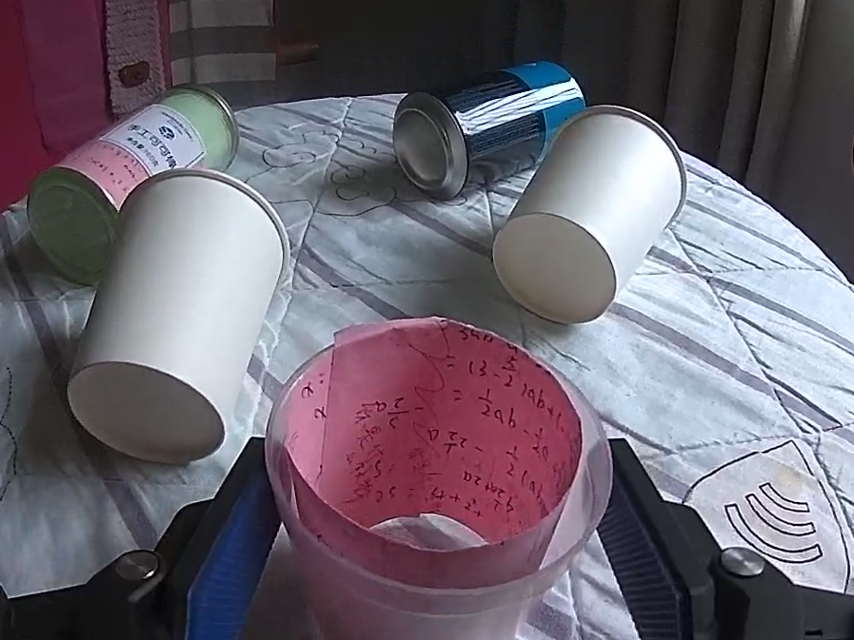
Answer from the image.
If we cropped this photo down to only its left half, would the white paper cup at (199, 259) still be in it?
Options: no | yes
yes
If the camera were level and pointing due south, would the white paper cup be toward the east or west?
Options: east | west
east
